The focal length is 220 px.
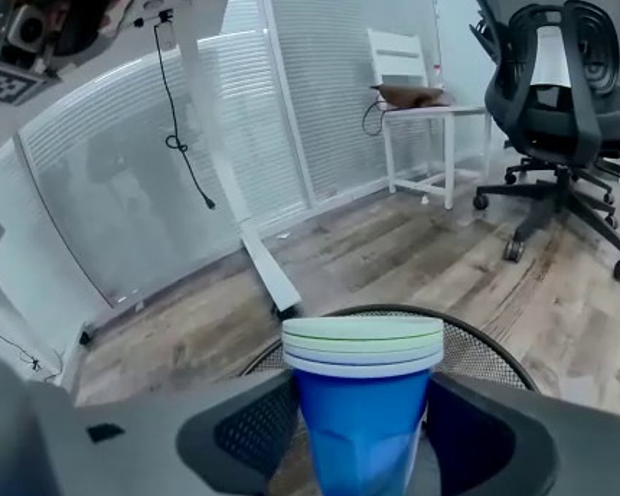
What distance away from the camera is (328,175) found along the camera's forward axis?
3.630 ft

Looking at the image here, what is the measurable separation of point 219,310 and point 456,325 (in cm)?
70.0

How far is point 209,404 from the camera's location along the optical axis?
0.066m

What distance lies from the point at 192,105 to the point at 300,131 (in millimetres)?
472

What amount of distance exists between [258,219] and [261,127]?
412 millimetres

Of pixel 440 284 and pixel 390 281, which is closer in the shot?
pixel 440 284

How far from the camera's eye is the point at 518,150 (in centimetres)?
42.6

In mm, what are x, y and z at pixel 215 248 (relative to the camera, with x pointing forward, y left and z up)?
(1012, 437, 0)

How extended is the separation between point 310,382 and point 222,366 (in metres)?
0.523

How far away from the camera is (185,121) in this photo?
792 millimetres

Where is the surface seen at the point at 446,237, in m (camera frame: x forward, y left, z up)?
(0.672, -0.477, 0.046)

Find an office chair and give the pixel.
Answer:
(563, 93)

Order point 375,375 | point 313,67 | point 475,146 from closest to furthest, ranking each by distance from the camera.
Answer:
point 375,375 < point 313,67 < point 475,146

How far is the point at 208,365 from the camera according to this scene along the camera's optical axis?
513 mm

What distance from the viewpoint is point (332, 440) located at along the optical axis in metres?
0.081

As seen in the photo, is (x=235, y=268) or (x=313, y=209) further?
(x=313, y=209)

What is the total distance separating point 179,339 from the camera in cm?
62.9

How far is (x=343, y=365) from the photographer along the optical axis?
0.242 ft
